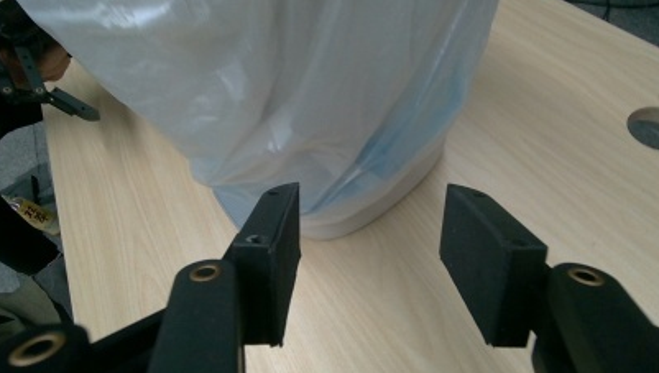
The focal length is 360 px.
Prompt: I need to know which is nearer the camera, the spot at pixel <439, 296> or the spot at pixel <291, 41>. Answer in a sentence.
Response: Between the spot at pixel <439, 296> and the spot at pixel <291, 41>, the one closer to the camera is the spot at pixel <291, 41>.

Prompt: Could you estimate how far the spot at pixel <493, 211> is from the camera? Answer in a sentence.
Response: The depth of the spot at pixel <493, 211> is 8.5 cm.

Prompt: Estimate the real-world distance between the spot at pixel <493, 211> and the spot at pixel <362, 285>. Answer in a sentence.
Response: The spot at pixel <493, 211> and the spot at pixel <362, 285> sit about 20.9 cm from each other.

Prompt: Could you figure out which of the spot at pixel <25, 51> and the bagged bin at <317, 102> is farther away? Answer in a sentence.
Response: Of the pair the spot at pixel <25, 51> and the bagged bin at <317, 102>, the one farther out is the spot at pixel <25, 51>.

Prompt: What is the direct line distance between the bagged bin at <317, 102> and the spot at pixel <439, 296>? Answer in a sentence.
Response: Between the bagged bin at <317, 102> and the spot at pixel <439, 296>, the distance is 18.5 cm.

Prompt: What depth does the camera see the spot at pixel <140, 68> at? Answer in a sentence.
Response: Judging by eye, the spot at pixel <140, 68> is 13.4 cm from the camera.

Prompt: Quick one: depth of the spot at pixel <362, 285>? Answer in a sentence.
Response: The range from the camera to the spot at pixel <362, 285> is 28.1 cm.

